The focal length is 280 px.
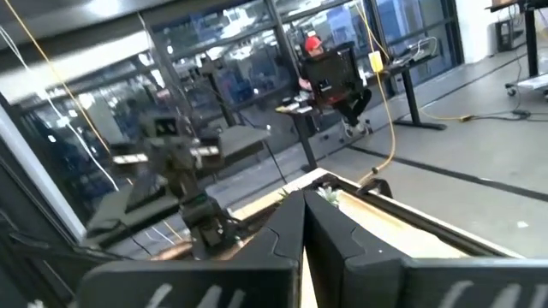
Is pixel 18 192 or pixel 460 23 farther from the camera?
pixel 460 23

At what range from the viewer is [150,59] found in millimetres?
3280

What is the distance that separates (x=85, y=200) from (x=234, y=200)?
178.4cm

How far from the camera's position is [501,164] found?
2.04m

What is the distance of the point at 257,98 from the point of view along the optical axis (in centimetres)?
378.3

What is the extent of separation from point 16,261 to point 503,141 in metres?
2.99

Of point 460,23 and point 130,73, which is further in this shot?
point 460,23

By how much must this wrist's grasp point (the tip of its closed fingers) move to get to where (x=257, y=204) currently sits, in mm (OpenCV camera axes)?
(-82, 134, 763)

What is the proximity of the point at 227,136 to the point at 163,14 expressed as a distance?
8.844 feet

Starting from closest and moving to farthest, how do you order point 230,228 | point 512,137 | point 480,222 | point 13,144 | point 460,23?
point 230,228 → point 480,222 → point 512,137 → point 13,144 → point 460,23

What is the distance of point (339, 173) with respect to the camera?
288.4cm

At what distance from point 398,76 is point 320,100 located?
89.69 inches

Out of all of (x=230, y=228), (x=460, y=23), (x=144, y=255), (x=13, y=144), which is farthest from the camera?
(x=460, y=23)

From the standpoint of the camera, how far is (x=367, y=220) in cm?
61.5

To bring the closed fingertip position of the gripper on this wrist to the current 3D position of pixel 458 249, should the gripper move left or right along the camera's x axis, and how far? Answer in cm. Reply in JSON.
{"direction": "right", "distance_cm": 28.2}

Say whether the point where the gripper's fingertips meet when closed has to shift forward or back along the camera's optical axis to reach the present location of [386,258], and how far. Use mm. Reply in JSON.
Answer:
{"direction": "back", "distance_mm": 52}

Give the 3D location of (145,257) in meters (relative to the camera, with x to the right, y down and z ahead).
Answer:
(-0.403, 0.303, 0.822)

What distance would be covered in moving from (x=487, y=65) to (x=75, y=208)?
6.10 m

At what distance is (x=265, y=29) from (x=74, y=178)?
2.96 metres

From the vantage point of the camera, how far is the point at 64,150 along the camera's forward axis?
3108mm

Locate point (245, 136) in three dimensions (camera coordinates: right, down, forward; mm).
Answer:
(-156, -85, 1244)

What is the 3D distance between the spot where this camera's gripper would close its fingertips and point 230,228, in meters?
0.65

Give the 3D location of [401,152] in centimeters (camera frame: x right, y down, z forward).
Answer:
(120.9, -2.9, 277.0)

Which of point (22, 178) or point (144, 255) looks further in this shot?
point (22, 178)

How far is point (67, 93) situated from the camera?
3031 mm

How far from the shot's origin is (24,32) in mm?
2753

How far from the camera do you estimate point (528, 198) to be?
1655 mm
